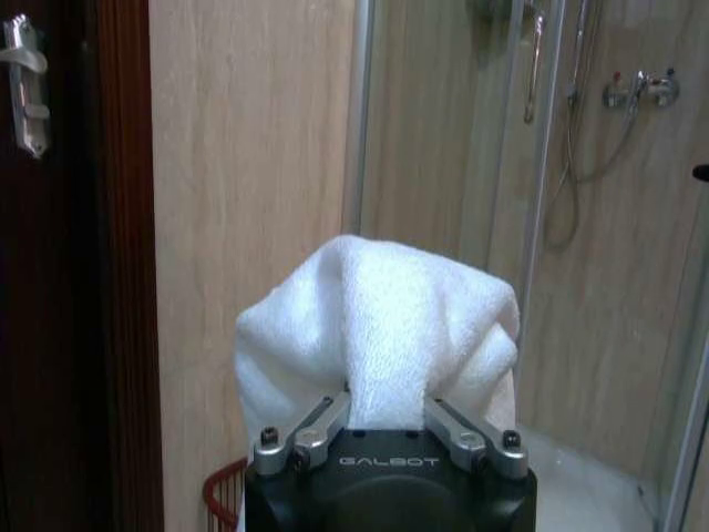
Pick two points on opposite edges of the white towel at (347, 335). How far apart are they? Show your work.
True span ~ 19.5 cm
Edge pixels: (236, 341), (518, 327)
Span in pixels = sqrt((518 - 236)**2 + (341 - 327)**2) = 282 px
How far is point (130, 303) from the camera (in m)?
0.56
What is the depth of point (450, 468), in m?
0.13
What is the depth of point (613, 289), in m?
1.27
